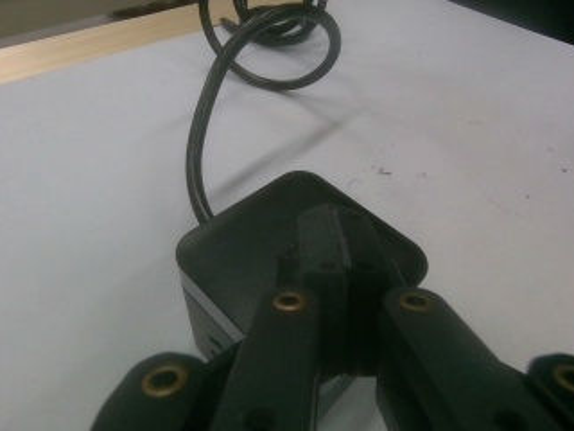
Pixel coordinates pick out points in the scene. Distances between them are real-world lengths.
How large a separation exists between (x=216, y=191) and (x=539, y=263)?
172 millimetres

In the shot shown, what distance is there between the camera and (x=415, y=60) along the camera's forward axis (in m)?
0.340

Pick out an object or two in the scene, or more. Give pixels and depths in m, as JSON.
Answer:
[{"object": "black cube-shaped power socket", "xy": [248, 243], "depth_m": 0.116}]

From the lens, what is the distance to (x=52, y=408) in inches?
5.24

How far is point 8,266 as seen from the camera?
169 mm

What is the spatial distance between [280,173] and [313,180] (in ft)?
0.302

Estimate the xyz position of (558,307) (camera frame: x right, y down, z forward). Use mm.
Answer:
(127, 43, 179)

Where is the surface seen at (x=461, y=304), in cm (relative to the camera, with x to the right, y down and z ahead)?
(7.9, 4.0, 17.5)

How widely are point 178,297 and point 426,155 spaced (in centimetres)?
17.5

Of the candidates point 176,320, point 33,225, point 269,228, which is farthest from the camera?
point 33,225

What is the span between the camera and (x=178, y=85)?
0.278 m

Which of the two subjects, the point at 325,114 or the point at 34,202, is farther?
the point at 325,114

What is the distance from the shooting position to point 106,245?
0.593 ft

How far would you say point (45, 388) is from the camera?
137 mm

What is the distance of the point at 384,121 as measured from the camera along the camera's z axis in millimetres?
271

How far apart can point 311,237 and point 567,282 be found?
0.167 meters

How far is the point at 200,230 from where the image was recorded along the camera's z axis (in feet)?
0.388

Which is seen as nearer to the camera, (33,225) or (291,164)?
(33,225)
